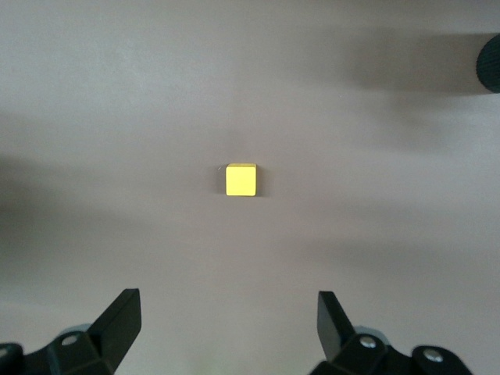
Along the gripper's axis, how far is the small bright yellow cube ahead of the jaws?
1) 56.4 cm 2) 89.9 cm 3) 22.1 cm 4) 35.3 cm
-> 4)
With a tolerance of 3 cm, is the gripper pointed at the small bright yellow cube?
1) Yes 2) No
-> 2)
